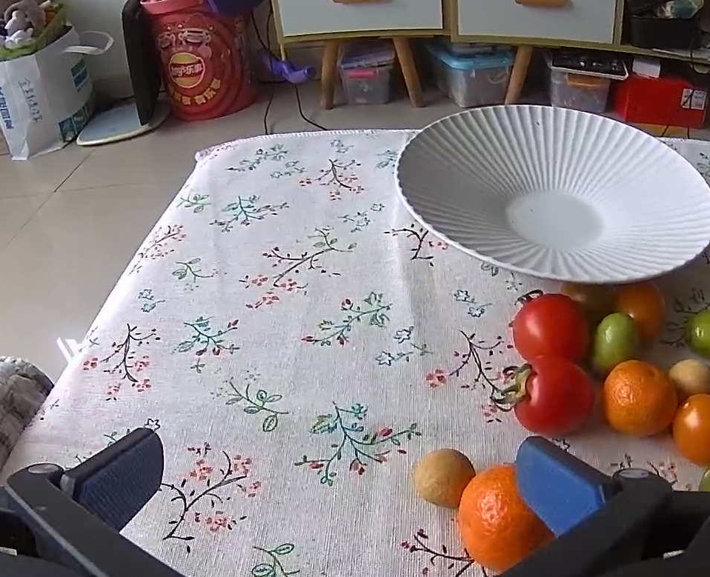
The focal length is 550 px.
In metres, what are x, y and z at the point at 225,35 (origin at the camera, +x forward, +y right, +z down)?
(1.197, -0.304, -0.608)

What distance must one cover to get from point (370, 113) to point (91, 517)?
4.057ft

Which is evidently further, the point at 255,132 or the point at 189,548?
the point at 255,132

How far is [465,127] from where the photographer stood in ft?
1.245

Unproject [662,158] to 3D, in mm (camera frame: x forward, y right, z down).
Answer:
(334, 213, -91)

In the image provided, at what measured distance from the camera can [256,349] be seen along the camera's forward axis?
0.289 meters

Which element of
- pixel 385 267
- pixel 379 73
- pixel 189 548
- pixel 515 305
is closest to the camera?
pixel 189 548

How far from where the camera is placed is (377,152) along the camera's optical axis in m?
0.428

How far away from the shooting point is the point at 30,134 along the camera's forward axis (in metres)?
1.283

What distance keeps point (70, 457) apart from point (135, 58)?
1.165m

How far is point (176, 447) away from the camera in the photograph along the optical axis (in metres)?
0.244

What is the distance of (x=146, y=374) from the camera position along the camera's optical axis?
0.924ft

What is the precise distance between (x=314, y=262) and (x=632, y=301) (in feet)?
0.612

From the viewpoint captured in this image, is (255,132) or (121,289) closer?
(121,289)

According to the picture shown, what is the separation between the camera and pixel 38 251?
3.223 feet

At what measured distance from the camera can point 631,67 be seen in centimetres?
108.0

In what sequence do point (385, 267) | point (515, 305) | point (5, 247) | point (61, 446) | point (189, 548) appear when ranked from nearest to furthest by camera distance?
point (189, 548), point (61, 446), point (515, 305), point (385, 267), point (5, 247)

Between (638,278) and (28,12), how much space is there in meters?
1.516

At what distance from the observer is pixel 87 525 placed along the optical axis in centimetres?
7.2

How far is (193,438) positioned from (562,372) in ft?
0.561

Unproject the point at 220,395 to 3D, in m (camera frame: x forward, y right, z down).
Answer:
(0.264, -0.066, 0.053)

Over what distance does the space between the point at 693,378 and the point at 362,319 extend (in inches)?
6.85

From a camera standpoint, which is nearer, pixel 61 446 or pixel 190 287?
pixel 61 446
